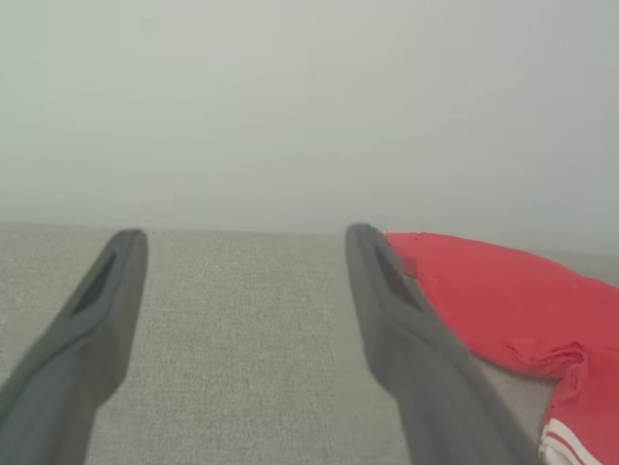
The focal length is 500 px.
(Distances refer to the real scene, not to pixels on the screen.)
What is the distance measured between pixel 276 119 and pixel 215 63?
0.097 metres

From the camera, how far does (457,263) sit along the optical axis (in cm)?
41.3

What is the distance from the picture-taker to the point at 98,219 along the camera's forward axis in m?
0.628

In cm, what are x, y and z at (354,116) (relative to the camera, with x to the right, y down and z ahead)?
(5.3, -14.3, 61.6)

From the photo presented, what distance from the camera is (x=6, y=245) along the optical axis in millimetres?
404

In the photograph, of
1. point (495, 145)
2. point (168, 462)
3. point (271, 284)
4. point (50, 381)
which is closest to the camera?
point (50, 381)

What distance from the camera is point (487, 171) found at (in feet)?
2.226

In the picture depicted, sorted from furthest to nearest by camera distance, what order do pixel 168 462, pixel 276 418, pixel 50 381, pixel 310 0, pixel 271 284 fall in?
pixel 310 0 → pixel 271 284 → pixel 276 418 → pixel 168 462 → pixel 50 381

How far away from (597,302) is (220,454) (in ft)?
0.938

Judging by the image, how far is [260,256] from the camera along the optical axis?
437 mm

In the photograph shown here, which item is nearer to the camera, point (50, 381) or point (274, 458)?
point (50, 381)

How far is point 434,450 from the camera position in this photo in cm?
6.9

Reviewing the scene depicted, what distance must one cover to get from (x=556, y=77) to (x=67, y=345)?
69.0 cm

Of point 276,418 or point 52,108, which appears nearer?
point 276,418

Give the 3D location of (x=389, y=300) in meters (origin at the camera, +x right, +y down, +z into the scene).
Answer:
(0.013, 0.011, 0.086)

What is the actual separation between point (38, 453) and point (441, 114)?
630 millimetres

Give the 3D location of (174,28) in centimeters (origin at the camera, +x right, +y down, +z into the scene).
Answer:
(-15.1, -22.8, 53.8)

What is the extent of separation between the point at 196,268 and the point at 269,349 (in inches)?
4.48

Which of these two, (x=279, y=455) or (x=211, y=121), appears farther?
(x=211, y=121)

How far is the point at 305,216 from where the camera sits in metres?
0.668

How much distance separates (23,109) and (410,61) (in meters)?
0.460

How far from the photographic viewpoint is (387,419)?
28.5 cm

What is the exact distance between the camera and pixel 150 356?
0.299 metres
